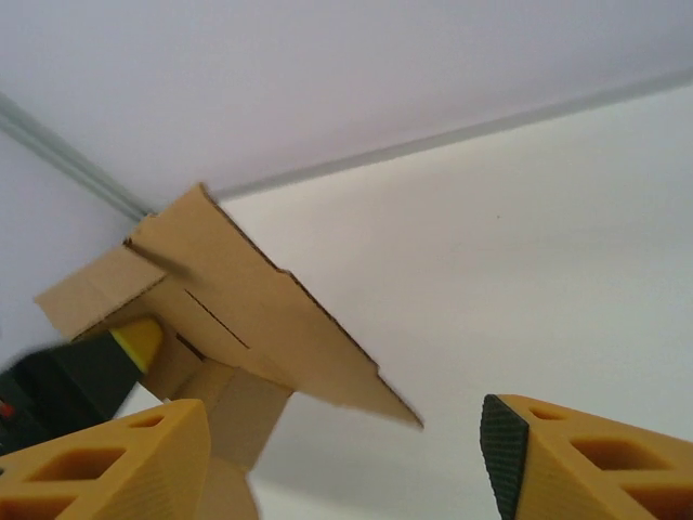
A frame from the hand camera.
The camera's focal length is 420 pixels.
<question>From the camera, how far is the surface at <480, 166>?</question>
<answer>45.8 cm</answer>
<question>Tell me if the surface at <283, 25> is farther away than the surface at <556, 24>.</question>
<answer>yes</answer>
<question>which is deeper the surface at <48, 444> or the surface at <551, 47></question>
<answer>the surface at <551, 47></answer>
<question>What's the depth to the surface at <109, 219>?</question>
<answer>80.1 cm</answer>
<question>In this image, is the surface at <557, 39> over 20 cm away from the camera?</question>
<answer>yes</answer>
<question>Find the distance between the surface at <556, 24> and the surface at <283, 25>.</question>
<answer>27.6 cm</answer>
